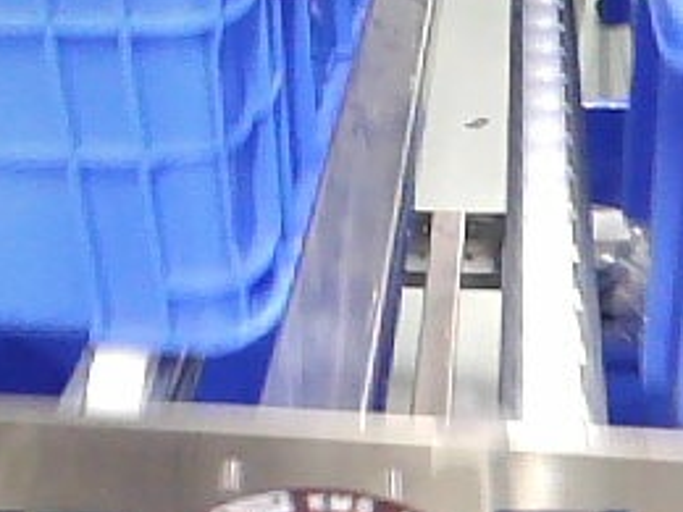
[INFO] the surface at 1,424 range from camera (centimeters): 44.6
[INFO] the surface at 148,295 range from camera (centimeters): 47.7
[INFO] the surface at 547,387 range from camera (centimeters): 45.5
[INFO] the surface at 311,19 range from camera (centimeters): 55.4
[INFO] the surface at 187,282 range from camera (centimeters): 47.6
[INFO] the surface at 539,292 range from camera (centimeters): 51.0
